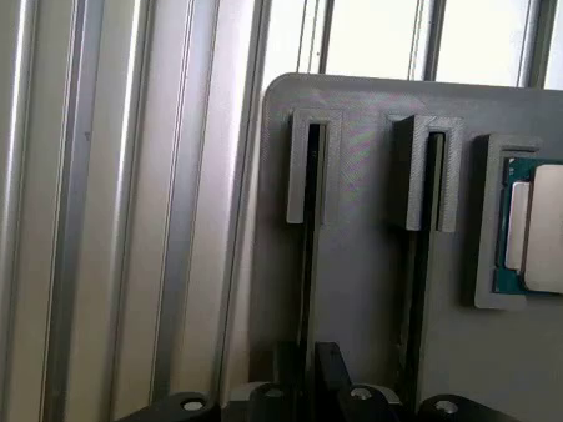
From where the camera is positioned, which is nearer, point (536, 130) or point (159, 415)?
point (159, 415)

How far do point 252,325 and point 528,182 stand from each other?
104 mm

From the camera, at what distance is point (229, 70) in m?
0.18

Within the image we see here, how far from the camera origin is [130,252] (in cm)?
17.9

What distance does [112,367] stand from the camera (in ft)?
0.59

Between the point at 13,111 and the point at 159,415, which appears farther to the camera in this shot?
the point at 13,111

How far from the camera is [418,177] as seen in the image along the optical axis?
150 mm

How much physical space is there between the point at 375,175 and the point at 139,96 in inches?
3.51

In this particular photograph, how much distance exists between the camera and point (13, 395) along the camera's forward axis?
0.18 meters

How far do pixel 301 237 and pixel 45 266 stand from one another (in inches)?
3.71

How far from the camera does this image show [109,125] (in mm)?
176

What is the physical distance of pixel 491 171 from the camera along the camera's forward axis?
162mm

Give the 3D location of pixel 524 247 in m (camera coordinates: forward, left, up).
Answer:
(0.162, -0.079, -0.012)

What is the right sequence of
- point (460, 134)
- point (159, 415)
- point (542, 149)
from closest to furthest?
point (159, 415)
point (460, 134)
point (542, 149)

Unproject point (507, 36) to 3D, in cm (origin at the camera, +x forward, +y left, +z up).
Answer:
(17.8, -8.1, 6.3)

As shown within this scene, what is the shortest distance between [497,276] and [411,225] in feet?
0.13

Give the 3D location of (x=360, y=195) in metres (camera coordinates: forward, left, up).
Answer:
(0.171, -0.027, 0.005)

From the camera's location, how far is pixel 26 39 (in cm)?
17.4

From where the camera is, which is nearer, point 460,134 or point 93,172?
point 460,134

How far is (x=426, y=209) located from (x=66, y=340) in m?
0.14

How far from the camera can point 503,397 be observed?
176 mm

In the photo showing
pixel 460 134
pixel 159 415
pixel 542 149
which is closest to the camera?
pixel 159 415

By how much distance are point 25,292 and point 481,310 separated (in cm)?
16.5
